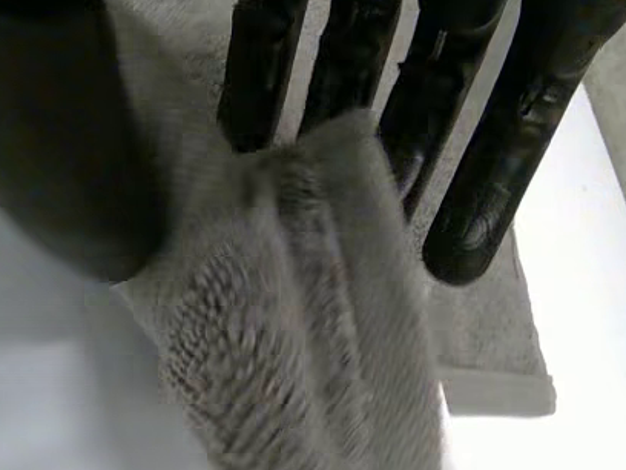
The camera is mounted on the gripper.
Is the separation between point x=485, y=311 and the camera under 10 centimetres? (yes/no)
no
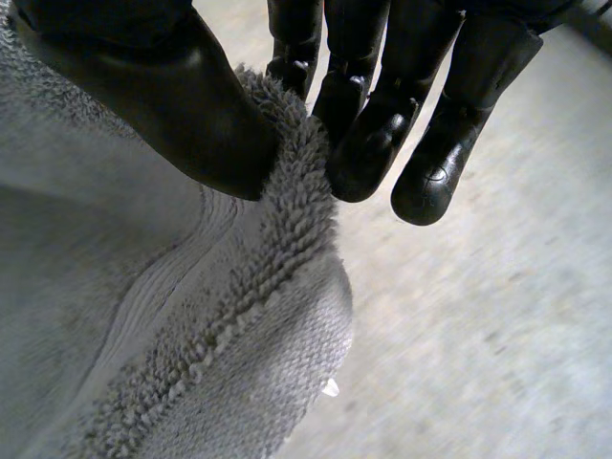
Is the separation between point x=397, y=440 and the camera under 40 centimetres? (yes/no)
no
